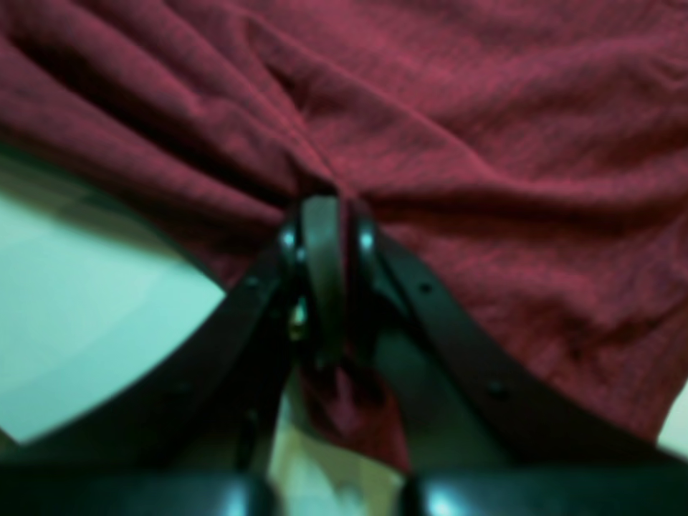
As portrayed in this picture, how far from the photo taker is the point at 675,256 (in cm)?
14.5

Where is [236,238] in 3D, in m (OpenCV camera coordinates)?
(-0.035, -0.006, 0.127)

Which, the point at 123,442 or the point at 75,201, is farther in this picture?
the point at 75,201

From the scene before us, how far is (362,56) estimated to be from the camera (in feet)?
0.446

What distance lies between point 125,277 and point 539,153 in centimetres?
15.1

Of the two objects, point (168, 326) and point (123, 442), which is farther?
point (168, 326)

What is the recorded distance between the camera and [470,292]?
130 millimetres

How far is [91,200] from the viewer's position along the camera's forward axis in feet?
0.434

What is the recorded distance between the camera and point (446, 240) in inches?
5.23

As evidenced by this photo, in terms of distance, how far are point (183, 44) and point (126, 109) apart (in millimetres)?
27

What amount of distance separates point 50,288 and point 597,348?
0.187 metres

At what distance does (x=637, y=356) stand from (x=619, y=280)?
27mm

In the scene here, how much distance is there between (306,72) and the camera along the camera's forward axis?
12.8 centimetres

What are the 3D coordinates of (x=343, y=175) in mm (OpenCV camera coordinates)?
(0, -26, 125)

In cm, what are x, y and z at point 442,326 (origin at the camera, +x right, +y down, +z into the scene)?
(1.8, 1.2, 7.2)

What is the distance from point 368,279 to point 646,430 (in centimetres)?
11.6

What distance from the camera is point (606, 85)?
0.478ft

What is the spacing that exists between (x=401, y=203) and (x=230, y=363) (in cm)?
8.3

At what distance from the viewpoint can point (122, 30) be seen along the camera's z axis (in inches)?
4.78

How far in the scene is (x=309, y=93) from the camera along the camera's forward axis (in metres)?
0.129
